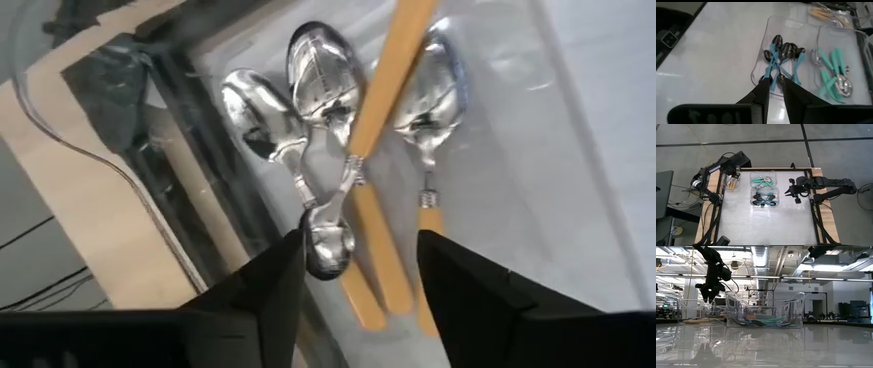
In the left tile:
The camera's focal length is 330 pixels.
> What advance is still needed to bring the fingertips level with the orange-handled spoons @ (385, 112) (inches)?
Approximately 2.7in.
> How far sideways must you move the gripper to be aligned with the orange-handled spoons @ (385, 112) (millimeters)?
16mm right.
